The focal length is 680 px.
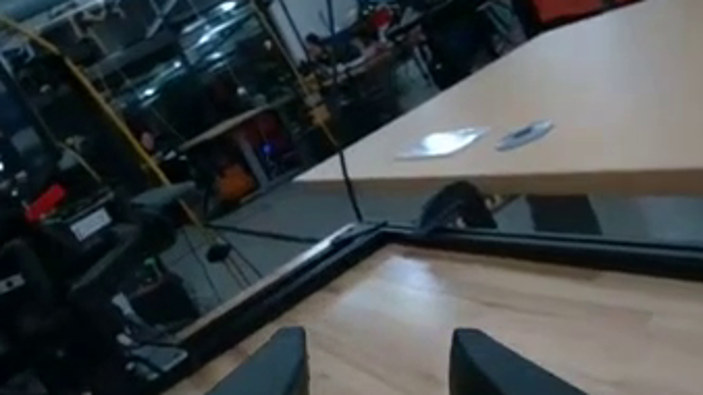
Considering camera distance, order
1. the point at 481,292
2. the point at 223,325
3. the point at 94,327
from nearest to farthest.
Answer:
the point at 481,292
the point at 94,327
the point at 223,325

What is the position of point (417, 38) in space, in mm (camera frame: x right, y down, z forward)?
(462, -1145, 5009)

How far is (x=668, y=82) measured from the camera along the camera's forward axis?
2.628 ft

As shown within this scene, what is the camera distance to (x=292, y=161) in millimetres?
5455

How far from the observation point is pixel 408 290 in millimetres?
661

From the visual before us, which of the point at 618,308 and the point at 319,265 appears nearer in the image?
the point at 618,308

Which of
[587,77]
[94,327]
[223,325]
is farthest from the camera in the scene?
[587,77]

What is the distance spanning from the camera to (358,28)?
5279 millimetres

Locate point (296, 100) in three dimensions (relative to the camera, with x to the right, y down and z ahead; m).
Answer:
(-0.452, -0.770, 5.464)

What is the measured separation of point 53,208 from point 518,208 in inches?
20.36

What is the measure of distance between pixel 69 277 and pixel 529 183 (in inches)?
19.59

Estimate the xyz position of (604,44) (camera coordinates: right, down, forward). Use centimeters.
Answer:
(42.7, -25.8, 119.2)

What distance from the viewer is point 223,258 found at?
1525 millimetres

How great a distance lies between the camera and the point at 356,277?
758mm

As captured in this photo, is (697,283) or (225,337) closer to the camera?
(697,283)

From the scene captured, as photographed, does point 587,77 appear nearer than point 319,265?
No

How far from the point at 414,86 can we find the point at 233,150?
1.490m

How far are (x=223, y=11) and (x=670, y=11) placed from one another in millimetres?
4637

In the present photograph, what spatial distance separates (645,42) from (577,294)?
0.684 m

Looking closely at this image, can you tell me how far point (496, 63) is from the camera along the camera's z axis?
1557 millimetres

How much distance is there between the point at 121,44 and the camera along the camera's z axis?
17.217 feet

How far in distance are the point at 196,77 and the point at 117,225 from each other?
4.680 meters

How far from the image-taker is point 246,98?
543.2 centimetres
